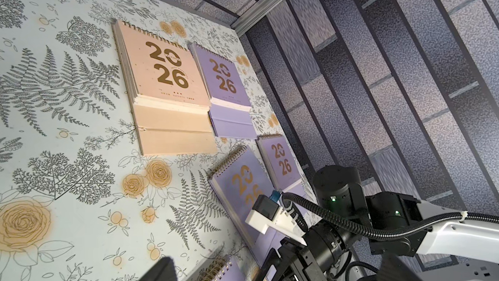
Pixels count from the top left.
gap fingertips the back lavender calendar @ [240, 181] (cm) ... 39.4
